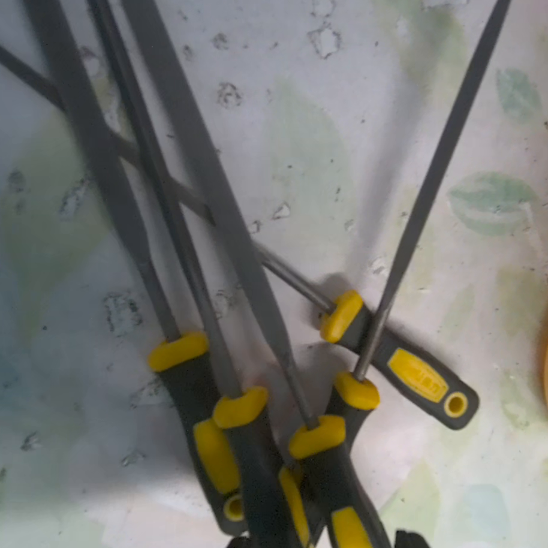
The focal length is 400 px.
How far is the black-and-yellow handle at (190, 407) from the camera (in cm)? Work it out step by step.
Real span ≈ 5.3 cm
Edge pixels: (174, 341), (220, 529)
Span in pixels = sqrt((220 - 174)^2 + (529 - 341)^2) = 194 px
Depth = focal length * real span / span in pixels = 400 * 5.3 / 194 = 10.9 cm
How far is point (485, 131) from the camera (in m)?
0.129
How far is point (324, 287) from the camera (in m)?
0.126
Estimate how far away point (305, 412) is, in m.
0.124
